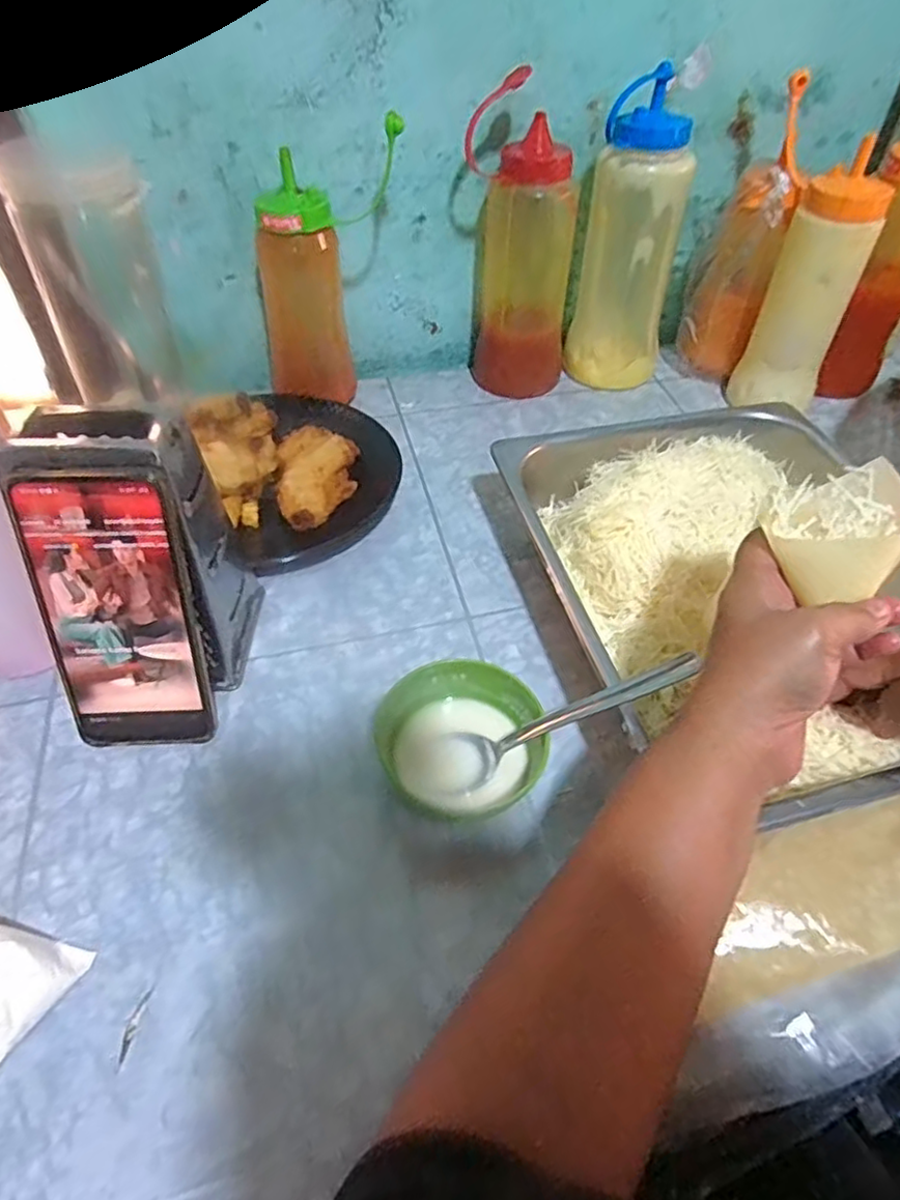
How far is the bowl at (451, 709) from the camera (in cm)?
38.6
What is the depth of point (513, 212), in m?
0.57
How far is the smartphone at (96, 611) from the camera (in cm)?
36.9
